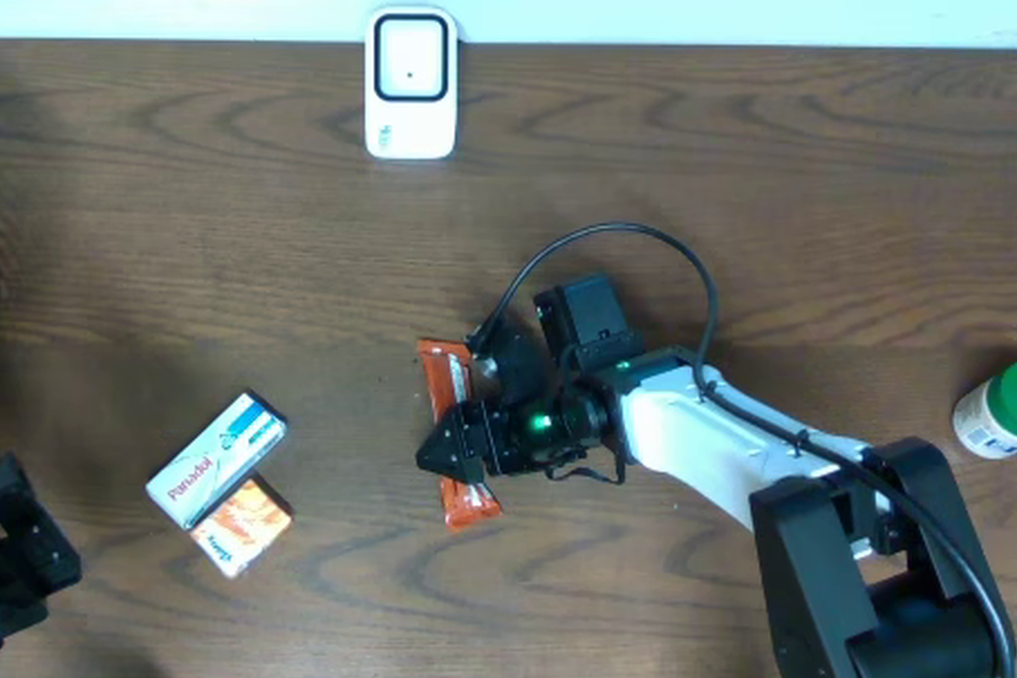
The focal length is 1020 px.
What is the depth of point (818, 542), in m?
0.476
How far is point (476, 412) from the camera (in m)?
0.827
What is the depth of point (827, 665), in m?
0.472
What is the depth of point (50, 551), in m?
0.532
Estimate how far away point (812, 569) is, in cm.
47.4
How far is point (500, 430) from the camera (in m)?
0.822
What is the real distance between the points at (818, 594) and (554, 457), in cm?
35.7
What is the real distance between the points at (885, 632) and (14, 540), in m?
0.425
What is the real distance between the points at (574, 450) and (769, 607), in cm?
30.2
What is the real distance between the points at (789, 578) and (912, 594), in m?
0.062
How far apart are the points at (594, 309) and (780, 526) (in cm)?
30.2
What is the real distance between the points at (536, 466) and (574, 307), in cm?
15.1
